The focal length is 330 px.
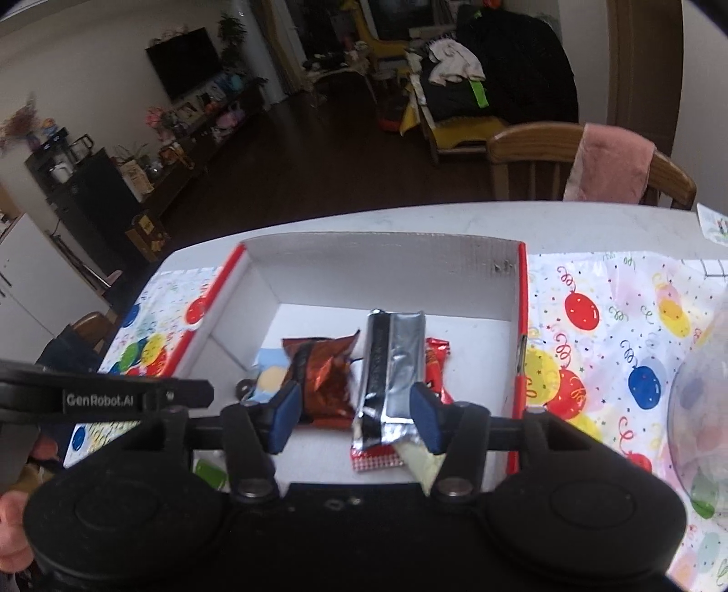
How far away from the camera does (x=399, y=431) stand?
215 millimetres

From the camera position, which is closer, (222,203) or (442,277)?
(442,277)

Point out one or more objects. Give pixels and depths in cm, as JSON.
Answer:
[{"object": "silver packet", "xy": [391, 378], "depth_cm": 23.7}]

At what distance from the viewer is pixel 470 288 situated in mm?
299

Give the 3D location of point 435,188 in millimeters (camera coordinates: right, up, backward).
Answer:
(414, 640, -1672)

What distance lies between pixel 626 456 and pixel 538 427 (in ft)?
0.787

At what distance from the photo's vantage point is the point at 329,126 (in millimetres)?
2648

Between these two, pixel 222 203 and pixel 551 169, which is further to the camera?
pixel 222 203

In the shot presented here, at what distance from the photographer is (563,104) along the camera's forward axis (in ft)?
4.143

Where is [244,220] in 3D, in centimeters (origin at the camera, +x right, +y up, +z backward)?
(-70.7, 56.9, -201.3)

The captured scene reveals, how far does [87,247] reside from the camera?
1832 mm

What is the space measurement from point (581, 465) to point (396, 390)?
0.585 feet

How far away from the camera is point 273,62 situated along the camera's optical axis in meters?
3.512

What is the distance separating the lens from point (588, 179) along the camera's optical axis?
1.700 feet

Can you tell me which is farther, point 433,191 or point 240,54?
point 240,54

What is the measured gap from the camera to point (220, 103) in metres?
3.037

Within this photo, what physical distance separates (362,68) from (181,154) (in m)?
1.816

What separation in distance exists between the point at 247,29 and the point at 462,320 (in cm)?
470.0
